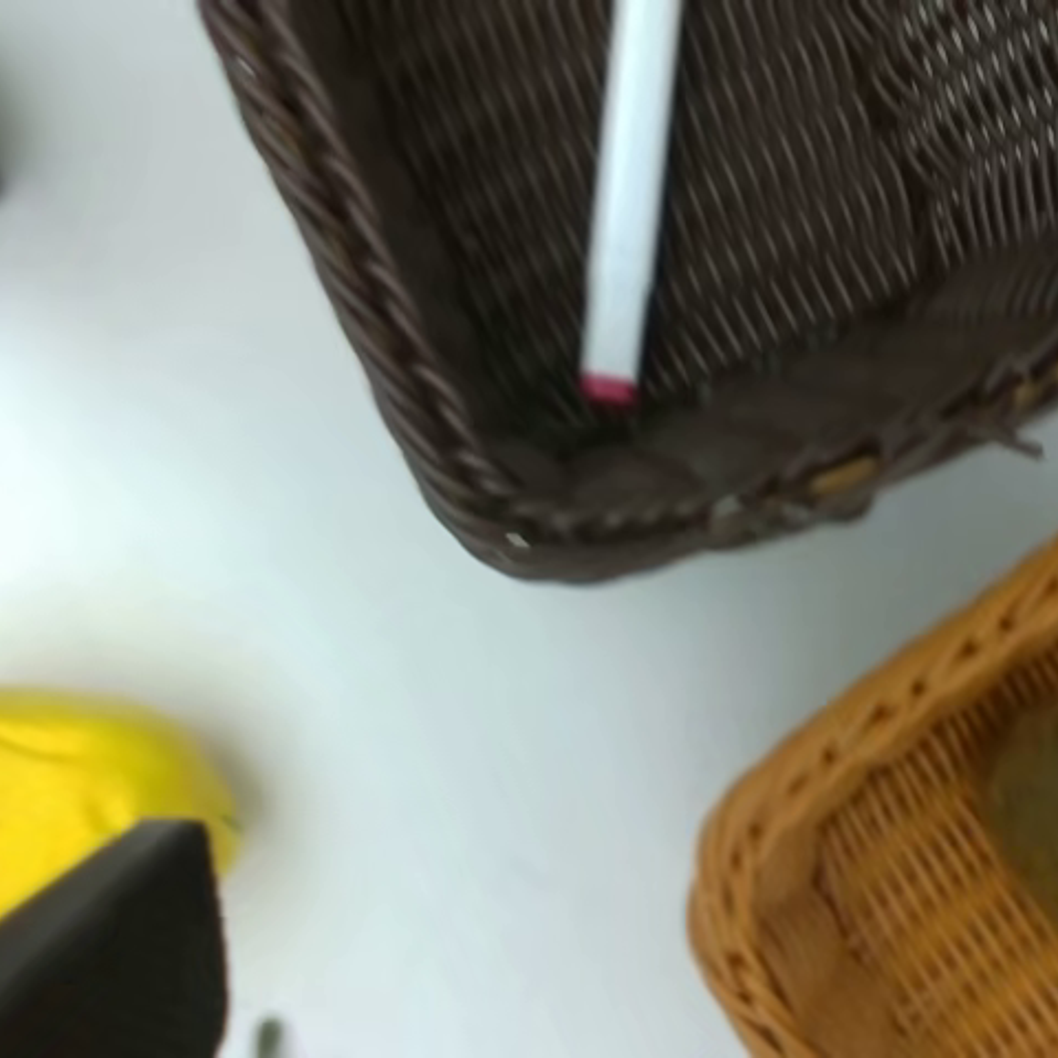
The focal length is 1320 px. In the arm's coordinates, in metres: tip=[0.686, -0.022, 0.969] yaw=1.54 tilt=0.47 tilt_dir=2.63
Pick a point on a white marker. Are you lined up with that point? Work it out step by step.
White marker: at (638, 109)
Going straight down, the gripper lands at: (497, 679)
Error right in the picture ≈ 0.034 m
Error up in the picture ≈ 0.144 m
Picture right, in the arm's axes = (cos(yaw), sin(yaw)) = (cos(1.54), sin(1.54)) = (0.031, 1.000)
Picture up, in the arm's axes = (-sin(yaw), cos(yaw)) = (-1.000, 0.031)
Move = error right · picture right + error up · picture up = 0.034 · (0.031, 1.000) + 0.144 · (-1.000, 0.031) = (-0.143, 0.038) m
Goal = tip + move = (0.686, -0.022) + (-0.143, 0.038) = (0.543, 0.016) m
Distance to move = √((-0.143)² + 0.038²) = 0.148 m
Lined up (within 0.02 m)? 0.148 ≥ 0.02, so no
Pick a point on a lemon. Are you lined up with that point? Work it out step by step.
Lemon: at (76, 765)
Going straight down, the gripper lands at: (497, 679)
Error right in the picture ≈ -0.090 m
Error up in the picture ≈ -0.011 m
Picture right, in the arm's axes = (cos(yaw), sin(yaw)) = (cos(1.54), sin(1.54)) = (0.031, 1.000)
Picture up, in the arm's axes = (-sin(yaw), cos(yaw)) = (-1.000, 0.031)
Move = error right · picture right + error up · picture up = -0.090 · (0.031, 1.000) + (-0.011) · (-1.000, 0.031) = (0.008, -0.090) m
Goal = tip + move = (0.686, -0.022) + (0.008, -0.090) = (0.694, -0.112) m
Distance to move = √(0.008² + (-0.090)²) = 0.090 m
Lined up (within 0.02 m)? 0.090 ≥ 0.02, so no
